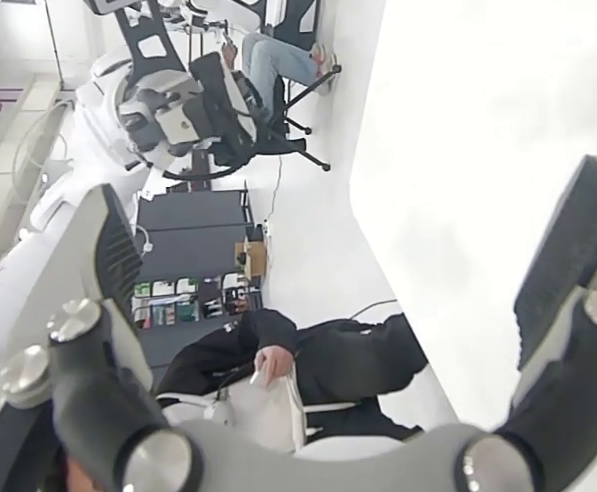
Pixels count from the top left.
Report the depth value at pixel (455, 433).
67 mm

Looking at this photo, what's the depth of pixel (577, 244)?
81 mm

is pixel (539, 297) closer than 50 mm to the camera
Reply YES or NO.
NO

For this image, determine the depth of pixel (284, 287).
4361 mm

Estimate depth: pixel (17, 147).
5975 mm

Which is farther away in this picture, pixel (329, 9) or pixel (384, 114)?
Pixel (329, 9)

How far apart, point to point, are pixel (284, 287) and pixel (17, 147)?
4249 mm

